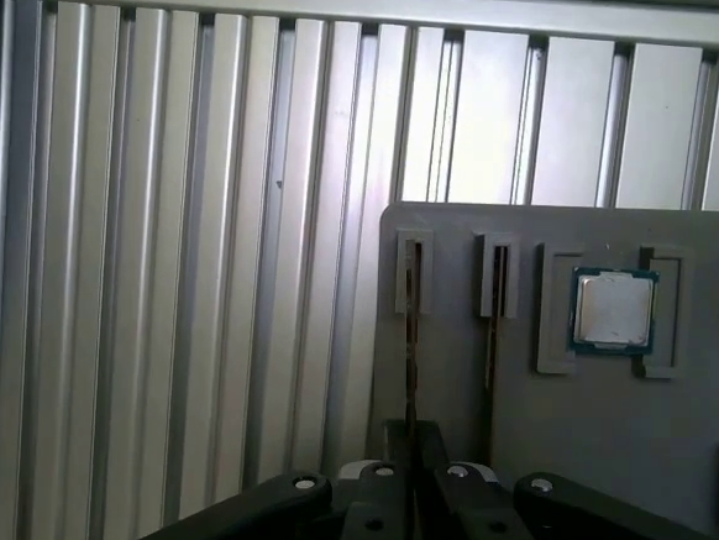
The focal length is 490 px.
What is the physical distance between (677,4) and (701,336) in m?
0.15

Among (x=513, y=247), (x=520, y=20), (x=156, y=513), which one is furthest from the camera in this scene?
(x=156, y=513)

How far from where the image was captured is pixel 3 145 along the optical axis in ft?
0.82

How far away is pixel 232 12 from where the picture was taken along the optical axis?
0.787ft

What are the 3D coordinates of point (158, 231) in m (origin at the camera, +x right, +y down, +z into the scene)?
(-0.099, -0.019, 0.244)

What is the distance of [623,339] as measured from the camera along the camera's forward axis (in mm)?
208

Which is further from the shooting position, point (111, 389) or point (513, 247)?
point (111, 389)

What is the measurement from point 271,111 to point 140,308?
4.61 inches

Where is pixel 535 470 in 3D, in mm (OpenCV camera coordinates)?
(83, 94, 224)

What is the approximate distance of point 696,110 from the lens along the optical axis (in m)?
0.22

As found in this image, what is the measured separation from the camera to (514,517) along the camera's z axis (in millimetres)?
88

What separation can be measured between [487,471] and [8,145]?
27.1 cm

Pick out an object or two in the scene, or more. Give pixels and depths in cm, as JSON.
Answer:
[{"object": "slatted desk", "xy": [166, 293], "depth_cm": 24.5}, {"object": "ram", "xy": [410, 309], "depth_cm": 21.2}]

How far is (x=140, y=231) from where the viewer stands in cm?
24.5

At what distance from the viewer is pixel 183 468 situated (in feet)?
0.81

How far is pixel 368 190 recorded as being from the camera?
234 millimetres

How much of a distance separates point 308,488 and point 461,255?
14.5 centimetres

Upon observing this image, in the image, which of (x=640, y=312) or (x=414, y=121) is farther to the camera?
(x=414, y=121)
